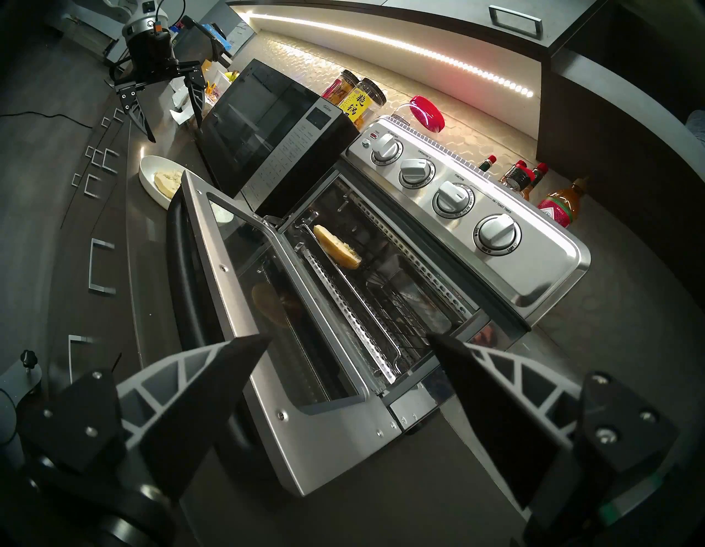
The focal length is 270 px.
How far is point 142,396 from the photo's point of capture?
0.198ft

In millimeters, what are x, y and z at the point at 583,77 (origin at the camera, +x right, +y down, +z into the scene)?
(391, -317, 337)

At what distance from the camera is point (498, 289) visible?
0.906 feet

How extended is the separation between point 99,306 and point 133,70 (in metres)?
0.367

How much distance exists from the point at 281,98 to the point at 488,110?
56.7 centimetres

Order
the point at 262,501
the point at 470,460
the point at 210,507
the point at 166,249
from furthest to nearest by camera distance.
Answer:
the point at 470,460
the point at 166,249
the point at 262,501
the point at 210,507

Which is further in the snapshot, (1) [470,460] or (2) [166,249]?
(1) [470,460]

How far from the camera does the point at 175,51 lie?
1.124 m

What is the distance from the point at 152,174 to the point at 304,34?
1.359m

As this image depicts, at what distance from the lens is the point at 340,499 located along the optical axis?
9.12 inches

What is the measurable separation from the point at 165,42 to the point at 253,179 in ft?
0.912

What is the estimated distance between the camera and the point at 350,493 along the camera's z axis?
24.6 cm

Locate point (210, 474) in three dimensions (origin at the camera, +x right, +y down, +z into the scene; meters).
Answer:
(-0.102, 0.153, 0.171)

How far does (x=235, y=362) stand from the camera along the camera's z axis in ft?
0.304

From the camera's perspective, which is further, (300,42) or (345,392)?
(300,42)

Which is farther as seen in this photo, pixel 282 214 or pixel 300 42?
pixel 300 42

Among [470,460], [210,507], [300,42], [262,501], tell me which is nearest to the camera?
[210,507]

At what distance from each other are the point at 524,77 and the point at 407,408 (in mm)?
654

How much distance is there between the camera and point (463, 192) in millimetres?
314

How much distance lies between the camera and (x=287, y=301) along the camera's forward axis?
424 mm

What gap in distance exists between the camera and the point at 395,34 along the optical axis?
0.687 m

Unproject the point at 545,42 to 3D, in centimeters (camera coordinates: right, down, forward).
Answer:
(32.7, -37.5, 34.0)

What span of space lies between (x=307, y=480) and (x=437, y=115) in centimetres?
81.2
